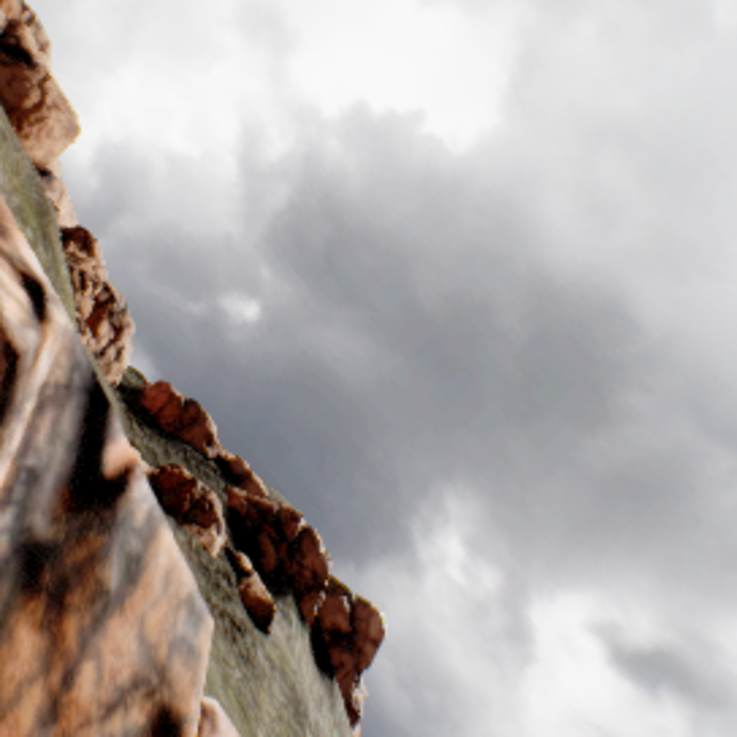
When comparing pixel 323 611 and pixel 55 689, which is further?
pixel 323 611

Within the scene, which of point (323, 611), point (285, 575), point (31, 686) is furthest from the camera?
point (323, 611)

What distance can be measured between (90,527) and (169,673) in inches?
59.7

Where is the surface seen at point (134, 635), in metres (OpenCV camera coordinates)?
(-1.66, 1.76, 6.34)

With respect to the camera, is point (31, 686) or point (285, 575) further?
point (285, 575)

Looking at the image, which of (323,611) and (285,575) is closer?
(285,575)

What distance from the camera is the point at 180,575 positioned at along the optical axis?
6.87 meters

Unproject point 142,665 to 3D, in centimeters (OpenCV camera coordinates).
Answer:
(-161, 197, 642)

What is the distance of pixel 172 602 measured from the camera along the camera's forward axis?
679cm

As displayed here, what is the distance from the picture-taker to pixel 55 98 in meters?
61.2

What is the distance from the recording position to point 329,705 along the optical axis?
69.0 meters

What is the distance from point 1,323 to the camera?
4.51m

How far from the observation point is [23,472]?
16.9 feet

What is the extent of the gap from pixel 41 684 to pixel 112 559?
34.5 inches

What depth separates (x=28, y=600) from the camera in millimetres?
5316

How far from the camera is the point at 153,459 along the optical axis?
63.0 metres

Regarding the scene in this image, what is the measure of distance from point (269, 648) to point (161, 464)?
15041mm

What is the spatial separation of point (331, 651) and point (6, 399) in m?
73.9

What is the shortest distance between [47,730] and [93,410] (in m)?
1.84

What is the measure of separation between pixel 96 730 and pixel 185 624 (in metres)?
1.19

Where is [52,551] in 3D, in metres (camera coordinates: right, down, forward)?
(-1.96, 1.06, 5.48)

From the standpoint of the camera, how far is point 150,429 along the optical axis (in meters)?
68.1

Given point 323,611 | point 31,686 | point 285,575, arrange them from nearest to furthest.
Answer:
point 31,686
point 285,575
point 323,611
